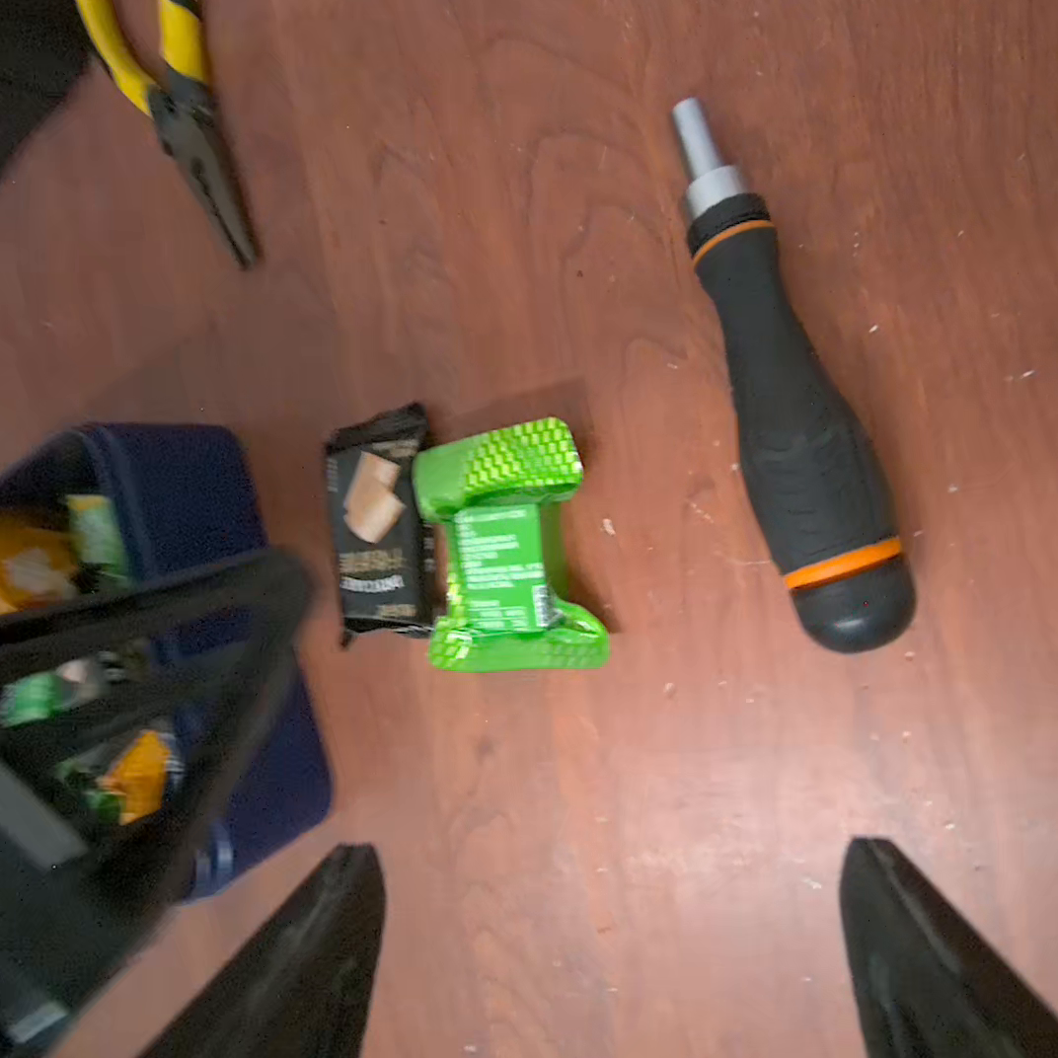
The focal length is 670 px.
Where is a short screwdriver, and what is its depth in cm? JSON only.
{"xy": [808, 461], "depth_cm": 17.1}
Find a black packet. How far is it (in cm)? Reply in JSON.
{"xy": [387, 568], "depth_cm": 26.0}
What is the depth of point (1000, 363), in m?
0.180
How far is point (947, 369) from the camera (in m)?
0.185
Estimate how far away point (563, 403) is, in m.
0.237
